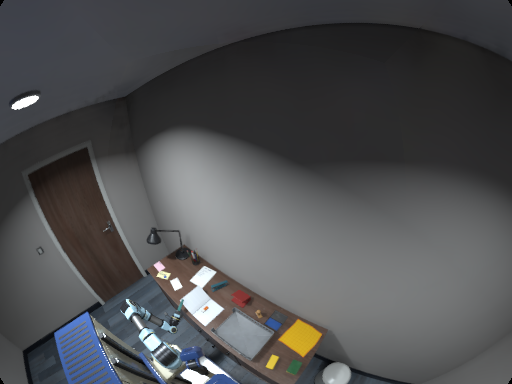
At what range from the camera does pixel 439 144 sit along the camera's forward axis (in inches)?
14.76

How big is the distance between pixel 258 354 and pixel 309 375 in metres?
0.929

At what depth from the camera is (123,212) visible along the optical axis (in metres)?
1.960

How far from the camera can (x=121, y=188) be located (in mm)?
1883

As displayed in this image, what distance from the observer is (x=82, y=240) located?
1.532 meters

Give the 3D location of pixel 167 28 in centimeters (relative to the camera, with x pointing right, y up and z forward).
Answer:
(-27.6, 51.0, 39.3)

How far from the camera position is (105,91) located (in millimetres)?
1010

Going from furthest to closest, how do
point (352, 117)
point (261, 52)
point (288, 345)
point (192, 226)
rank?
point (192, 226) → point (288, 345) → point (261, 52) → point (352, 117)

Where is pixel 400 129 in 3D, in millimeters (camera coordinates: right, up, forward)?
(444, 192, 446)

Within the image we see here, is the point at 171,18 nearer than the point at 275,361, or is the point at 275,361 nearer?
the point at 171,18

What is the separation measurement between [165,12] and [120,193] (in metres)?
2.166

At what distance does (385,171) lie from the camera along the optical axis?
0.530 m

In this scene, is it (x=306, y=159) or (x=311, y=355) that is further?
(x=311, y=355)

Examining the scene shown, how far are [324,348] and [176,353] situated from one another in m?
1.260

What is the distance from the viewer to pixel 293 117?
66.3 cm

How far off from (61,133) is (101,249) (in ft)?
4.749

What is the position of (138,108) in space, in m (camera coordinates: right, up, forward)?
(-1.127, 0.801, 1.467)

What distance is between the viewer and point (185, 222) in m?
1.672

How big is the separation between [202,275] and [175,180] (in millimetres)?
854

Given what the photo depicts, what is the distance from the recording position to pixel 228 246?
4.404 feet

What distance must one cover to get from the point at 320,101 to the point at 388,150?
28.0 centimetres

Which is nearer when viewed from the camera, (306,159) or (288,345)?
(306,159)

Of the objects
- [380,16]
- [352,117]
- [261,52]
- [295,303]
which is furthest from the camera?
[295,303]
